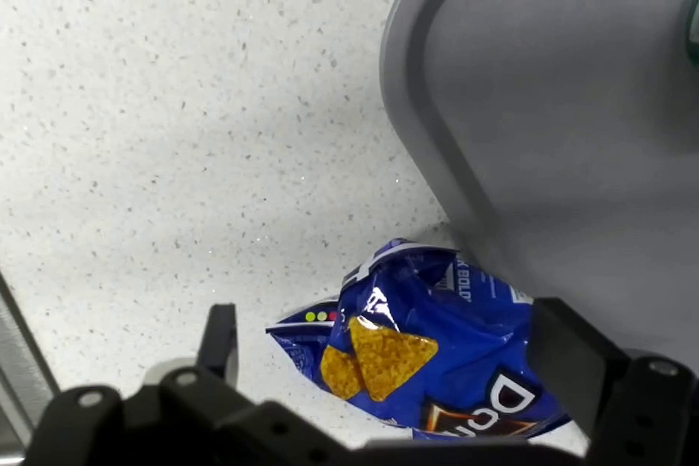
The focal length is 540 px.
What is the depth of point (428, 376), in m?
0.259
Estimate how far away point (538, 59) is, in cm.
23.9
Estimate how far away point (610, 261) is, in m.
0.285
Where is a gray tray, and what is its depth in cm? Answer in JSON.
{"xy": [578, 142], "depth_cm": 25.6}
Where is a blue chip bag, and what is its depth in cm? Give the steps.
Pixel: (410, 346)
Edges: (391, 424), (474, 267)
Size in pixels = sqrt((474 - 391)**2 + (424 - 267)**2) = 178 px
Physical size ~ 9.2 cm
Distance from the camera = focal length * physical size / size in pixels = 540 * 9.2 / 178 = 27.9 cm
